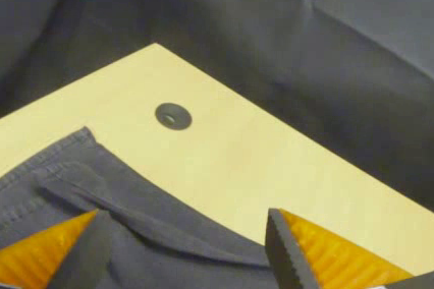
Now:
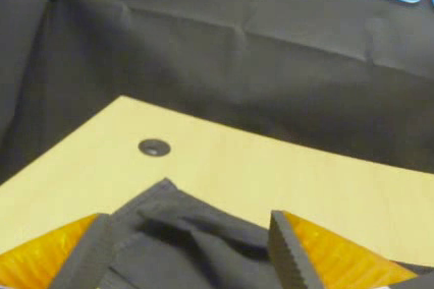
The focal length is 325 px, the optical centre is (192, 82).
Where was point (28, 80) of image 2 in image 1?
[65, 5]
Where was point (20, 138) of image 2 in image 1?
[42, 63]
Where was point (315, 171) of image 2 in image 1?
[336, 191]
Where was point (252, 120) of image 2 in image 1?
[288, 106]
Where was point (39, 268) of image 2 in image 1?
on the gripper
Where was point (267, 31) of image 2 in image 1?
[339, 14]
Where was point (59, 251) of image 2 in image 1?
on the gripper
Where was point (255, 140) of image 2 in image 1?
[284, 136]
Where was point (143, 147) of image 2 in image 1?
[161, 112]
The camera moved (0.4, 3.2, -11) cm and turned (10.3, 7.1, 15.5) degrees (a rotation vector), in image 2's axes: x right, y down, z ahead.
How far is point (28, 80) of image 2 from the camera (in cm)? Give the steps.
Match in image 1: (65, 5)
Lens distortion: too large to triangulate
Estimated depth ≈ 119.3 cm
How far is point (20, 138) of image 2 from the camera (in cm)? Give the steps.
Match in image 1: (42, 63)
Lens distortion: too large to triangulate
Estimated depth ≈ 123.7 cm
